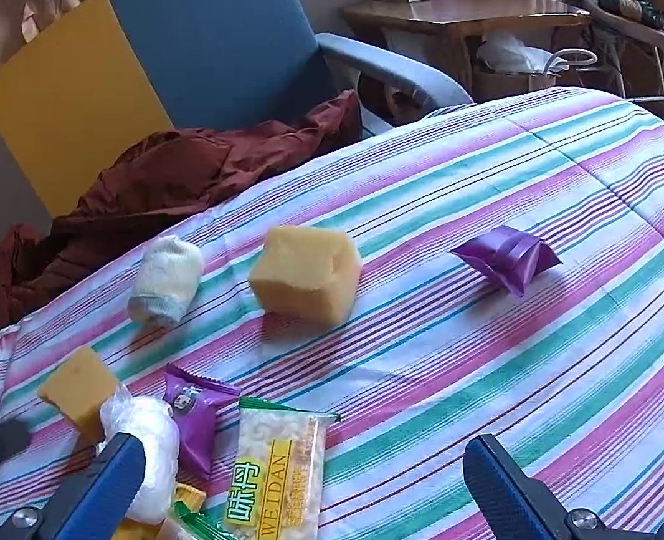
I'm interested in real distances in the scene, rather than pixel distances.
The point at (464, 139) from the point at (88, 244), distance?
47.1 cm

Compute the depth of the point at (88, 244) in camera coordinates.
43.8 cm

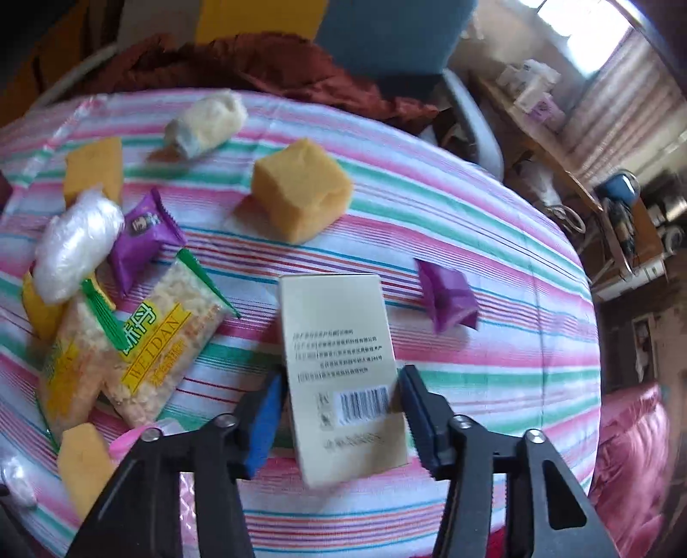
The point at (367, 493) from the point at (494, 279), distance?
22.5 cm

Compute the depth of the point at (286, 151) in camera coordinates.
17.2 cm

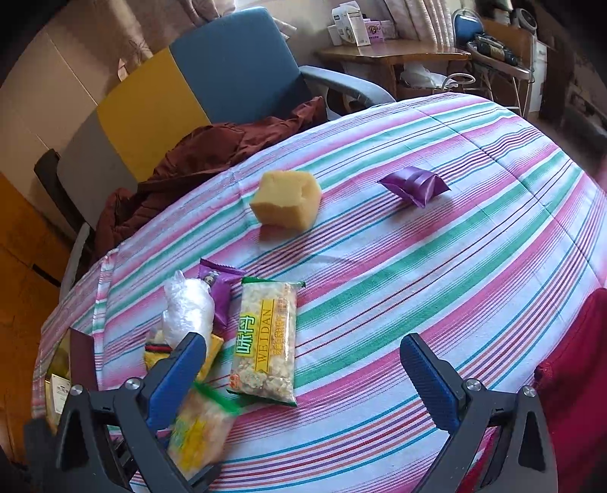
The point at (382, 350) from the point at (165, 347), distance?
17.4 cm

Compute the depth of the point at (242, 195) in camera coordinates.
30.1 cm

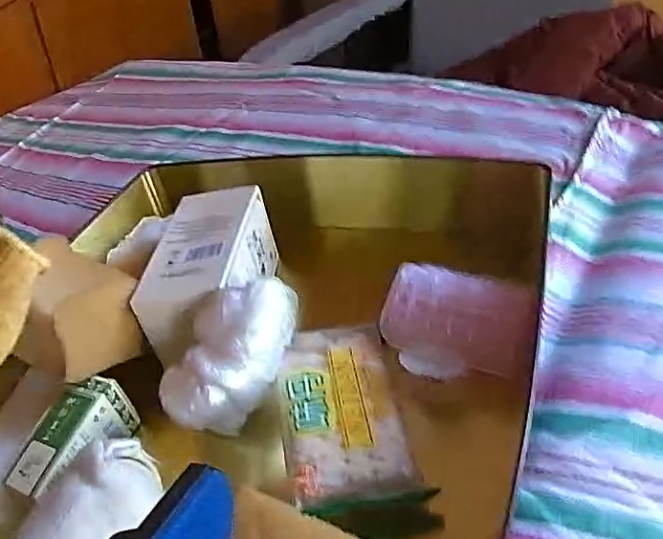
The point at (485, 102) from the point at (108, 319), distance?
35.8 cm

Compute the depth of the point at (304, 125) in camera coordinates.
51.0 cm

